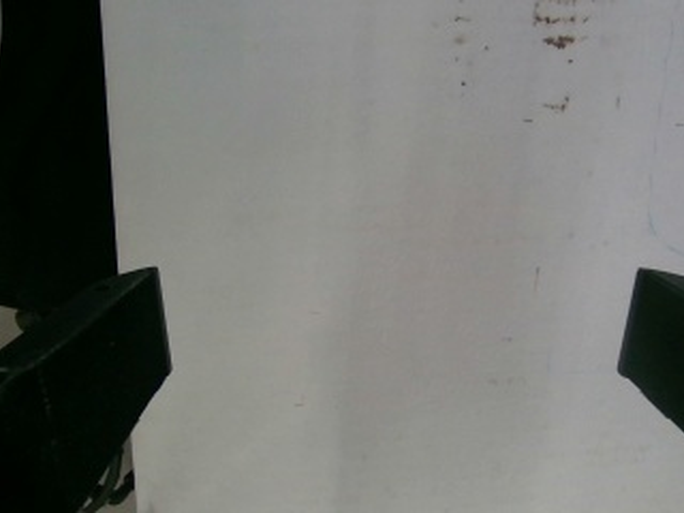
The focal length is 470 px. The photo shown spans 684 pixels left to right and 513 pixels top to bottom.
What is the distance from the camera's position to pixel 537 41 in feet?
0.798

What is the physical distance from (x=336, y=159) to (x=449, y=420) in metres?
0.169

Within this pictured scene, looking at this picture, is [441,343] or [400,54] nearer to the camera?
[400,54]

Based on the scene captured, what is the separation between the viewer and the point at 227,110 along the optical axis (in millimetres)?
243

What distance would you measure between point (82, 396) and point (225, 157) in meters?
0.194

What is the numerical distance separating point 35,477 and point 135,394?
0.94 inches

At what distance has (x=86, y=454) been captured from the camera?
0.071 metres

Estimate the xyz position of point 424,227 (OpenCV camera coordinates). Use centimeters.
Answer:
(4.6, -1.6, 25.9)

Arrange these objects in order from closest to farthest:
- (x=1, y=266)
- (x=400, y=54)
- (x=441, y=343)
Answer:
(x=400, y=54) → (x=441, y=343) → (x=1, y=266)

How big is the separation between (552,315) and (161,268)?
226 mm

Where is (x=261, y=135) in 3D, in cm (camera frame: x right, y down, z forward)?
(-4.2, -6.4, 24.6)

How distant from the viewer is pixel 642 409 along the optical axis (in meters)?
0.286

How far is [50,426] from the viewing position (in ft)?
0.207

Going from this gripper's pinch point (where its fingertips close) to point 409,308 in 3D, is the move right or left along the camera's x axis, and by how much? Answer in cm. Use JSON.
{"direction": "right", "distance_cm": 2.8}

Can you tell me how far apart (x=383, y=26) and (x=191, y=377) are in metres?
0.220

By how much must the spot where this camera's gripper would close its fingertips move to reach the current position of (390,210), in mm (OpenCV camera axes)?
(16, -34, 144)

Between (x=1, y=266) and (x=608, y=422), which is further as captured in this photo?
(x=1, y=266)

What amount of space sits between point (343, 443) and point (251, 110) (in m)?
0.200

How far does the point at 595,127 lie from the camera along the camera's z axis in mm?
253

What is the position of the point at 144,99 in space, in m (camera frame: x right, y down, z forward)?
(-0.102, -0.081, 0.240)

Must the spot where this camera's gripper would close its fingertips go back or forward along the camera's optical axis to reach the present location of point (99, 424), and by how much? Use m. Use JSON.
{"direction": "back", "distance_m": 0.038}

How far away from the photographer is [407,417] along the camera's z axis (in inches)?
10.99

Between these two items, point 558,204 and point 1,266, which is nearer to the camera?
point 558,204

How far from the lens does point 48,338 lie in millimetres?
68

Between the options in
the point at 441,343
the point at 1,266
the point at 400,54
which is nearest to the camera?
the point at 400,54

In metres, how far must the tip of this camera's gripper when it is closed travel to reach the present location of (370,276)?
0.150

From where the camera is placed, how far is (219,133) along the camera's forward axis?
0.803 ft
